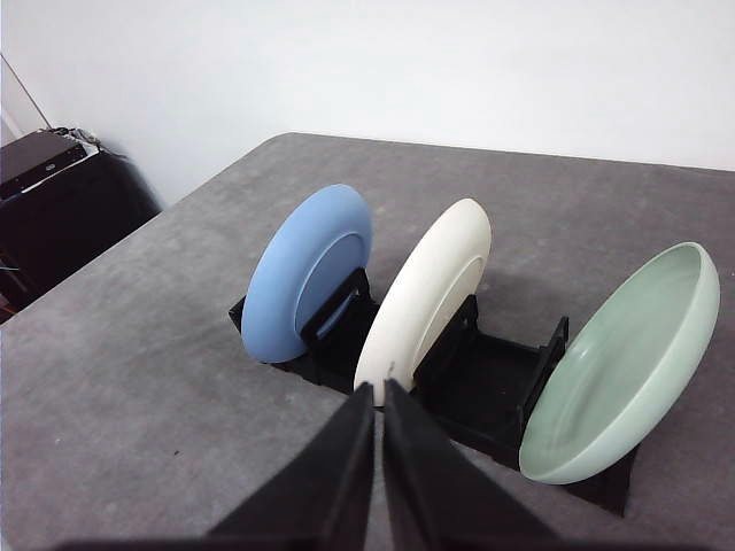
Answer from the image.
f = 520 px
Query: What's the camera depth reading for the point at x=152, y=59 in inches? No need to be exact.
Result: 49 inches
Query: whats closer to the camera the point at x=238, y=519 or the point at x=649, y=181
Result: the point at x=238, y=519
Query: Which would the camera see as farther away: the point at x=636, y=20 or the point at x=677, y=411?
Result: the point at x=636, y=20
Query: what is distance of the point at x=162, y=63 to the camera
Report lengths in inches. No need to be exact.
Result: 48 inches
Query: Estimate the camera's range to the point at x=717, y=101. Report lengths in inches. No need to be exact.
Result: 24 inches
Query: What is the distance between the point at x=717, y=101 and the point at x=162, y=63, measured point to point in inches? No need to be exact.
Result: 44 inches
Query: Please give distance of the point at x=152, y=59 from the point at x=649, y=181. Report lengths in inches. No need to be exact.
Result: 44 inches
